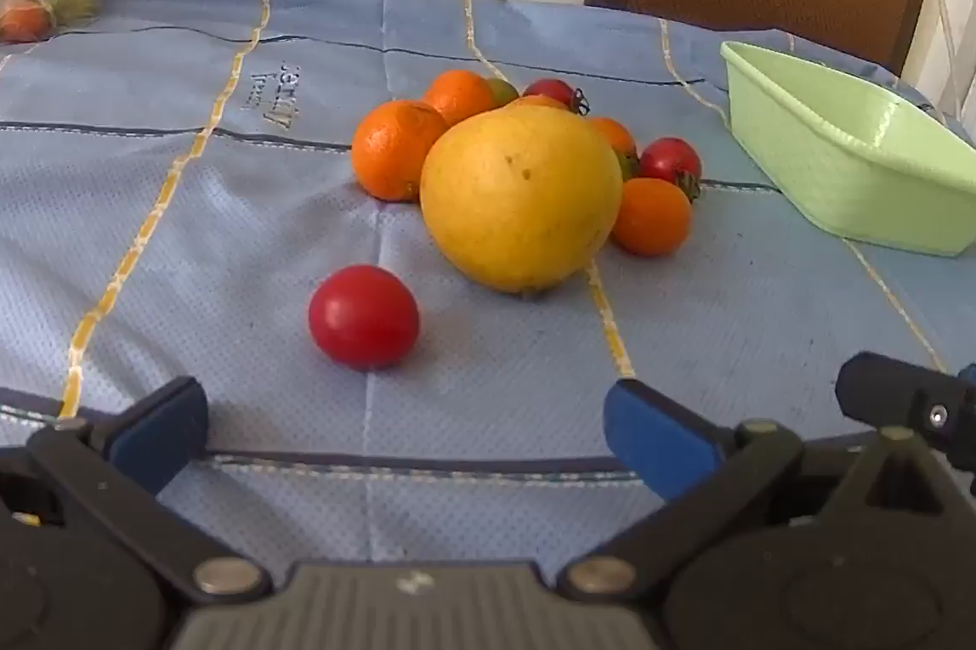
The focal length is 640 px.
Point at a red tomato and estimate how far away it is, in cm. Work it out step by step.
Position in the image: (363, 313)
Endpoints: (325, 279), (402, 357)
Apparent size = √((402 - 325)² + (357 - 279)²) = 110 px
Actual size ≈ 2.9 cm
Distance from the camera = focal length · actual size / apparent size = 640 · 2.9 / 110 = 16.9 cm
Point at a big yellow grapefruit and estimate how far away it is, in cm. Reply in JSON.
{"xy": [519, 201], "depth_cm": 17.2}
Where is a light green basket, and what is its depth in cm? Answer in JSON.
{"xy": [868, 166], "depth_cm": 23.1}
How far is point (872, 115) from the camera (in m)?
0.364
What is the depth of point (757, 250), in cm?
24.5
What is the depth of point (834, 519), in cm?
6.0
